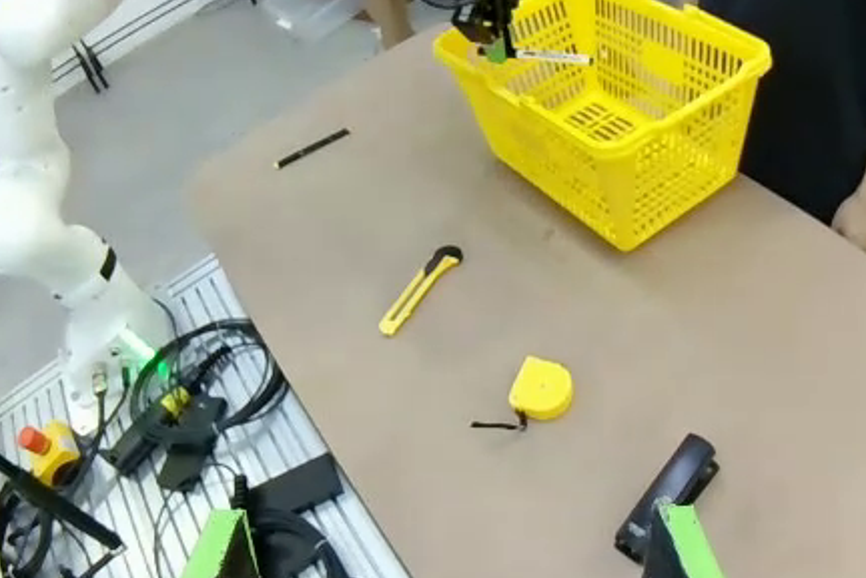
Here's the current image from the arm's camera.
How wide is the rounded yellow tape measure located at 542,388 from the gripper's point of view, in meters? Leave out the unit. 0.063
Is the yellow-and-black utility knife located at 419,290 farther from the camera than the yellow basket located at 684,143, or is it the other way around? yellow-and-black utility knife
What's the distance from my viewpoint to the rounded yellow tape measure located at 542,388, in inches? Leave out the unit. 27.9
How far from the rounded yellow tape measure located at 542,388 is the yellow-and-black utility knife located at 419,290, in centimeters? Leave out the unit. 21.9
